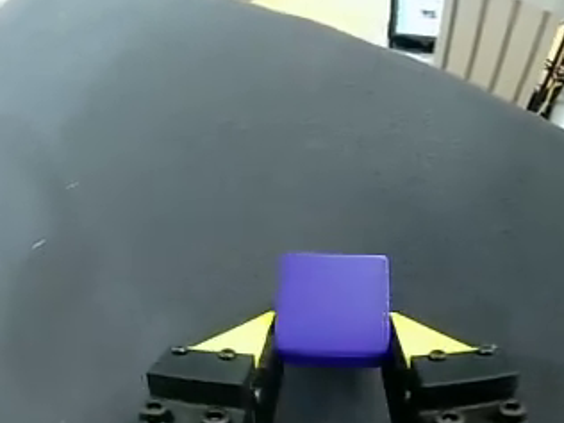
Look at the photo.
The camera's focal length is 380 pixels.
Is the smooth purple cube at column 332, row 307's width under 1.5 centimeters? Nope.
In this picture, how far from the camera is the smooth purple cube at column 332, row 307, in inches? 3.7 inches.
